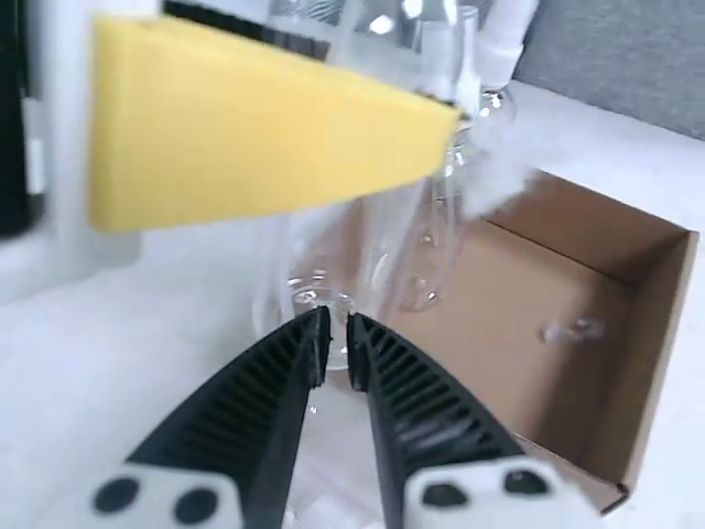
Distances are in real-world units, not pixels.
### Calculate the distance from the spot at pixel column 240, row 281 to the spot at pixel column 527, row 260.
~0.177 meters

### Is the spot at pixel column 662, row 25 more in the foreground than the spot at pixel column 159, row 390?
no

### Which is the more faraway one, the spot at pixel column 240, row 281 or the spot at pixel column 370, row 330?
the spot at pixel column 240, row 281

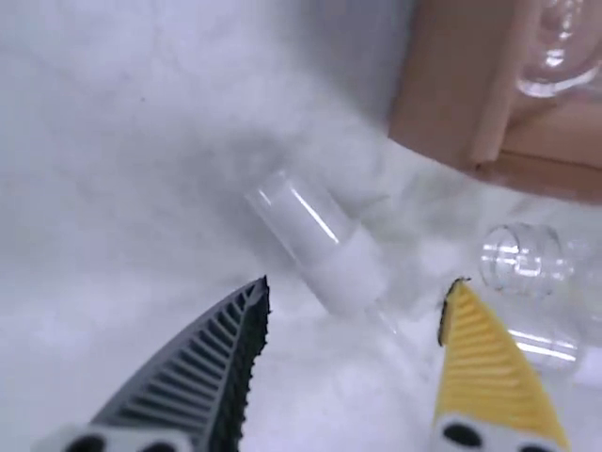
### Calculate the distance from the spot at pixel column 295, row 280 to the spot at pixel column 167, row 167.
~0.051 meters

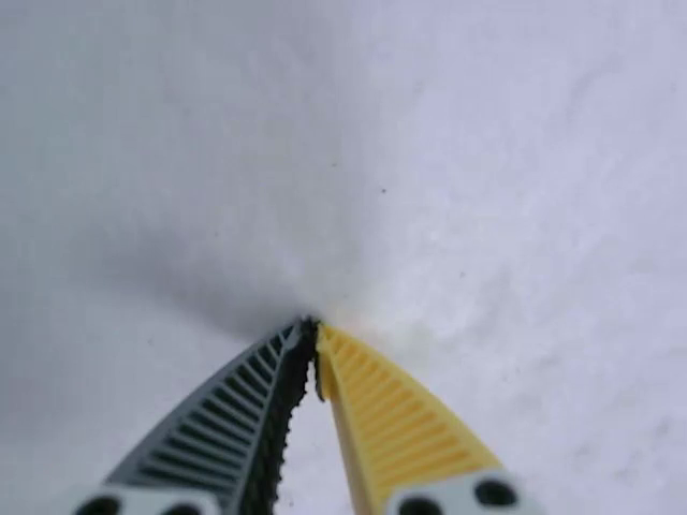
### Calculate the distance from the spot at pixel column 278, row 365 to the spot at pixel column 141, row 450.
~0.034 meters

